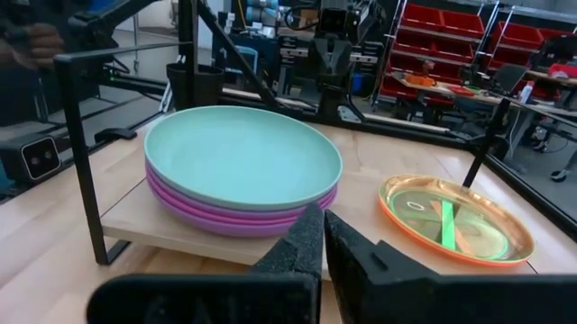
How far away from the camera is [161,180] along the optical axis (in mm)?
237

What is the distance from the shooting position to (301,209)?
0.24 m

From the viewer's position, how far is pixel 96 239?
244 mm

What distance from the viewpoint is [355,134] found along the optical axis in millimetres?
681

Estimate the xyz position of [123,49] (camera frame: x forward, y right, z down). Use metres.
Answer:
(0.233, -0.135, -0.091)

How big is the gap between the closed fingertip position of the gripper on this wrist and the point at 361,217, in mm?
218

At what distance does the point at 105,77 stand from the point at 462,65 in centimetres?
345.1

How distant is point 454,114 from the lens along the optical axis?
8.505 feet

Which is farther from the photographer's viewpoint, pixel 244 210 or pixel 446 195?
pixel 446 195

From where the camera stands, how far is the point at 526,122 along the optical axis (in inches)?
120.64

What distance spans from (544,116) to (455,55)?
3.771 ft

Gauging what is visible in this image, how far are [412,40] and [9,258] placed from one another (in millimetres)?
3845

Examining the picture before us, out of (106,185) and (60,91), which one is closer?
(60,91)

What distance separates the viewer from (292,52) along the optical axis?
521 millimetres

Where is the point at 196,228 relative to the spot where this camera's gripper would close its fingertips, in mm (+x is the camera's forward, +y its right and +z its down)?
(146, -94, 39)

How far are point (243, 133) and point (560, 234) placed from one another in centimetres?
47.4

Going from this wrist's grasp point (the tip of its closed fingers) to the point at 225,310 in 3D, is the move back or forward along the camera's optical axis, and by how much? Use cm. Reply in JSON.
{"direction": "back", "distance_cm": 7.2}

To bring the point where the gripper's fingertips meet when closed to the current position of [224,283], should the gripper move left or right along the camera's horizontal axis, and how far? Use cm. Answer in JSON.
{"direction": "left", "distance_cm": 1.9}

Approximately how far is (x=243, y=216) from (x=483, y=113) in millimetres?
4008

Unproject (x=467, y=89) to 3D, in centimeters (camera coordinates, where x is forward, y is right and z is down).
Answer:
(290.1, 176.2, -73.5)

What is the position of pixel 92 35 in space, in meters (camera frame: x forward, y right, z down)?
(0.671, -0.462, -0.296)

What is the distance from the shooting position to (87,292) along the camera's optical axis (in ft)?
0.76

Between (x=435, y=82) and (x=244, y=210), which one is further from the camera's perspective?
(x=435, y=82)

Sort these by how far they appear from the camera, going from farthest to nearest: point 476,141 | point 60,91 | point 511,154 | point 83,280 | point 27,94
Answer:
1. point 511,154
2. point 27,94
3. point 476,141
4. point 83,280
5. point 60,91

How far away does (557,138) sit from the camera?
3.26 m

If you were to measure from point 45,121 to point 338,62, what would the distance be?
2.94 metres

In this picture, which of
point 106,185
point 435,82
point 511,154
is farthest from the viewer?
point 511,154
